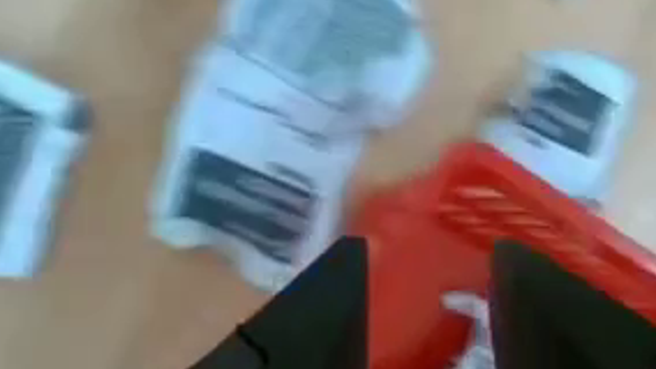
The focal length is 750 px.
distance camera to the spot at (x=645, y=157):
25 cm.
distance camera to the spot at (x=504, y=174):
17 cm.
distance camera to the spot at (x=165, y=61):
19 cm.
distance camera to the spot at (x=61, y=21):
18 cm.
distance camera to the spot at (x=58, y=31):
18 cm.
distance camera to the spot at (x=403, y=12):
21 cm.
